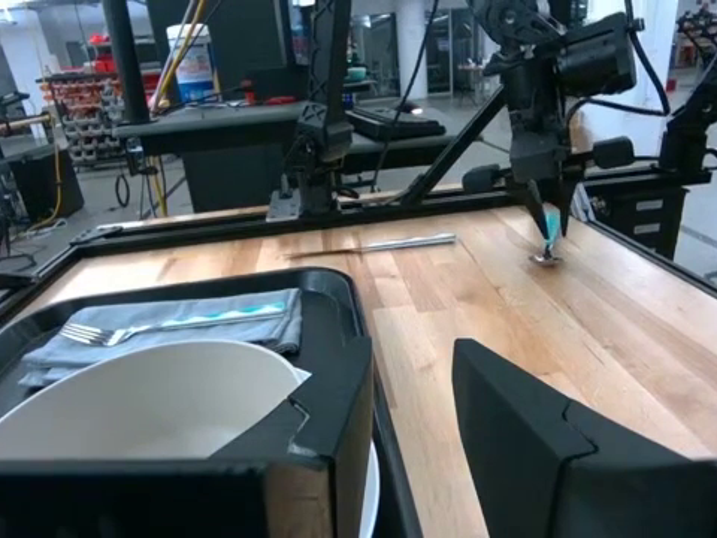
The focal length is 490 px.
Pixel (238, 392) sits 0.340 m from the camera.
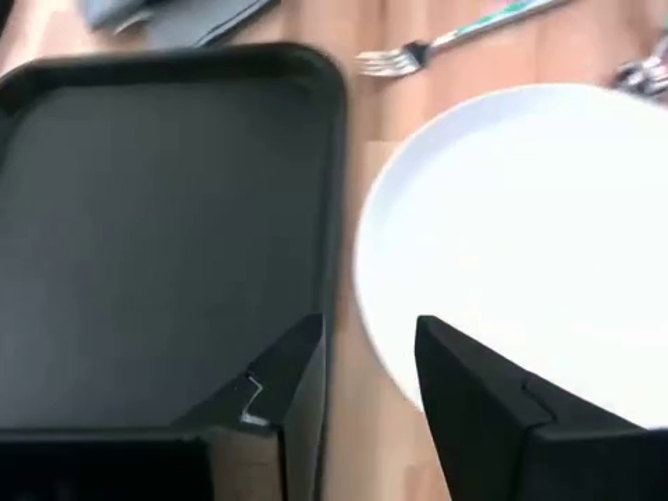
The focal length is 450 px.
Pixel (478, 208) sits 0.324 m from the camera.
